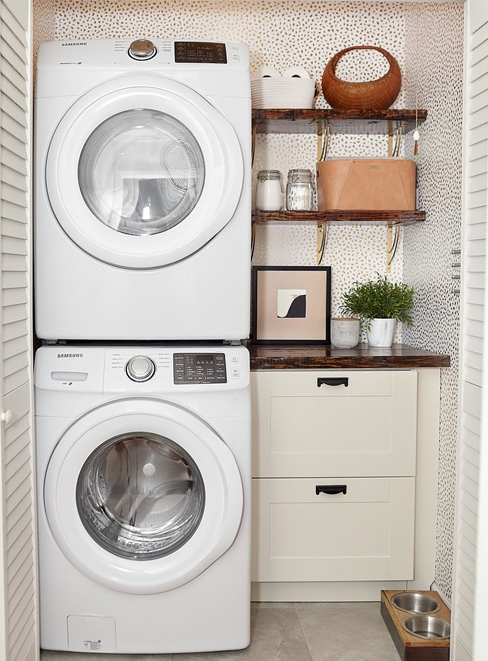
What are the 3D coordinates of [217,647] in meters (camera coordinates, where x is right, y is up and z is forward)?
(-0.08, -0.96, 2.05)

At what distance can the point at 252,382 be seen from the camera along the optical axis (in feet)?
7.54

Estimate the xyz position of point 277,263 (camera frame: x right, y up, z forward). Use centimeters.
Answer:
(14, 28, 282)

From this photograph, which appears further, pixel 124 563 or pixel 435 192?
pixel 435 192

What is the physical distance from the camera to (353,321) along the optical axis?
8.56 ft

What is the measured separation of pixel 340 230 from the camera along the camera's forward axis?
284 centimetres

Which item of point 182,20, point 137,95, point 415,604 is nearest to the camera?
point 137,95

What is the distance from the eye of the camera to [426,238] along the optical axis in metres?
2.58

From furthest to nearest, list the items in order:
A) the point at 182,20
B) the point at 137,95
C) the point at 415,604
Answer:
the point at 182,20 → the point at 415,604 → the point at 137,95

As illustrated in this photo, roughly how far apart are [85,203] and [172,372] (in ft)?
1.82

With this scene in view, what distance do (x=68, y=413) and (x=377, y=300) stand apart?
4.21 feet

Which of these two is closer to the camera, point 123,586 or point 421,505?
point 123,586

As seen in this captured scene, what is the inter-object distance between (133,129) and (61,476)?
1038 millimetres

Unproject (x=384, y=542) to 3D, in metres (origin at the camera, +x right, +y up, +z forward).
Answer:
(0.49, -0.74, 2.36)

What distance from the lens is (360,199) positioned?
8.43 ft

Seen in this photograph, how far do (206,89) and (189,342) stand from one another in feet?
2.53

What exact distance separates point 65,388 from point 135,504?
16.4 inches

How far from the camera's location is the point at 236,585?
6.68 ft

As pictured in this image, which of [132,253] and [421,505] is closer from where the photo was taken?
[132,253]

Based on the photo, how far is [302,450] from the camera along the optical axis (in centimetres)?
233

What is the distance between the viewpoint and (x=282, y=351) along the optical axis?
249 centimetres

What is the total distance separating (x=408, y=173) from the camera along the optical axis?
259 centimetres

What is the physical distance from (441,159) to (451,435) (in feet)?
3.19
